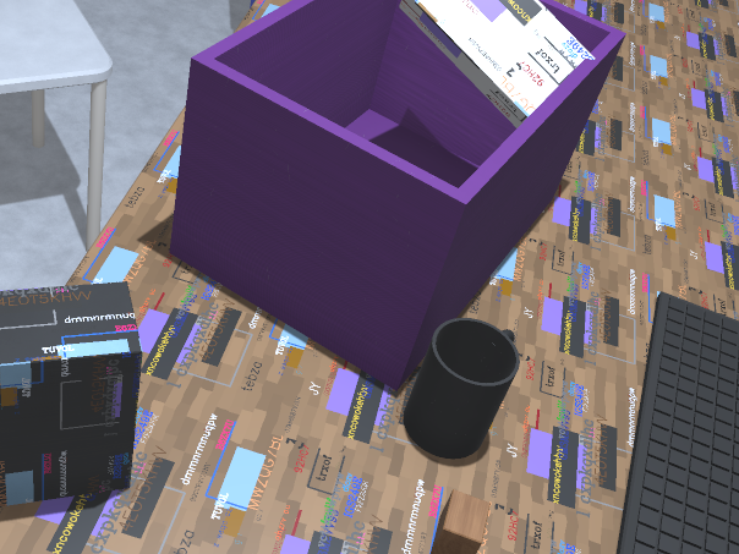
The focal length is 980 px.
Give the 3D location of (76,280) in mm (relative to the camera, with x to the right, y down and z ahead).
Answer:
(-269, 3, 893)

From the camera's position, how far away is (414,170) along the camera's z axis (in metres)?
0.75

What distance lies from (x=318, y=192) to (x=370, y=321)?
0.12 metres

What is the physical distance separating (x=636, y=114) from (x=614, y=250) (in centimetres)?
31.1

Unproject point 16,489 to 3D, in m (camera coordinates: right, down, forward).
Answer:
(-0.256, 0.155, 0.706)

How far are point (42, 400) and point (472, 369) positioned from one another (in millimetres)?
376

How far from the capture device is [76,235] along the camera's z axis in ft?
6.84

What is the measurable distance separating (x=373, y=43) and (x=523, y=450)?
19.49 inches

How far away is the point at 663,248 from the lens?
1127 millimetres

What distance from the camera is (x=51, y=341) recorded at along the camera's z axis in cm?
63.3

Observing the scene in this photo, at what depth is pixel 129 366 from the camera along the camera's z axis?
0.65 meters

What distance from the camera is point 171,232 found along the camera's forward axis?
92.8cm

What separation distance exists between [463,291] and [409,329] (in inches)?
4.33

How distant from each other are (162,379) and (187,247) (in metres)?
0.15

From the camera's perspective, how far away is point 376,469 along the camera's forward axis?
81.6 centimetres

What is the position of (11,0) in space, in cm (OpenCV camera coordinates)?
(-68.2, -52.7, 184.5)

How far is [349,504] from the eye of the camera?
0.79 m

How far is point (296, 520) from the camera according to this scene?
764 millimetres
